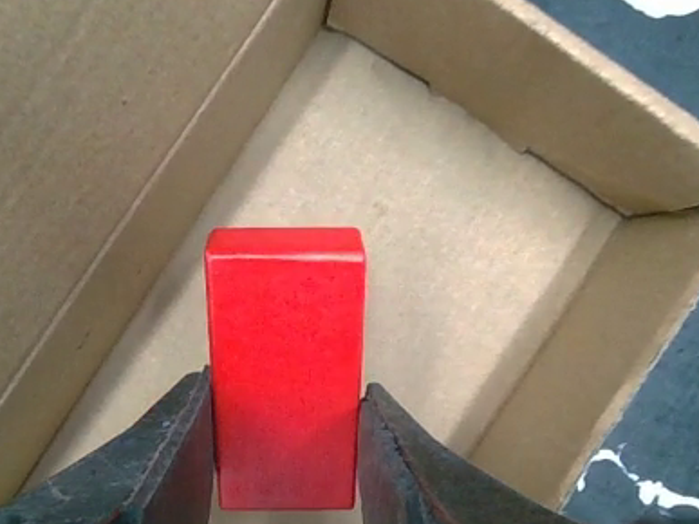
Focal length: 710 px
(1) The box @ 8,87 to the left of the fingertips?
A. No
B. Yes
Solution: B
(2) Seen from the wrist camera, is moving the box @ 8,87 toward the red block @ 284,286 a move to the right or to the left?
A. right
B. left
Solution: A
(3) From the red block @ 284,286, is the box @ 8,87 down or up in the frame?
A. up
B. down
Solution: A
